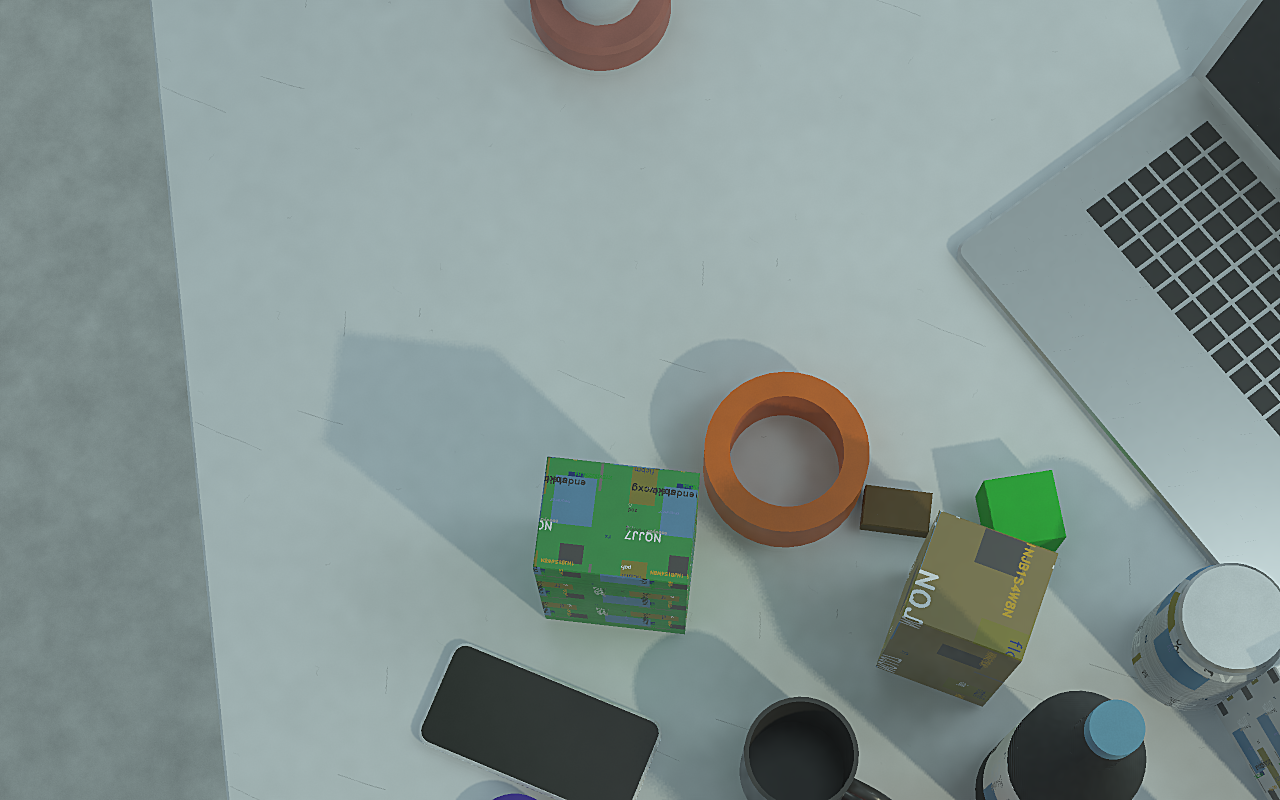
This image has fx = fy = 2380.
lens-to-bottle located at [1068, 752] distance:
1.33 meters
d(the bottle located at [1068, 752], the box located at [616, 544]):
0.30 meters
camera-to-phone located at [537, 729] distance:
1.57 meters
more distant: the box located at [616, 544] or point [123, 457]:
Point [123, 457]
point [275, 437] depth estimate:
1.63 meters
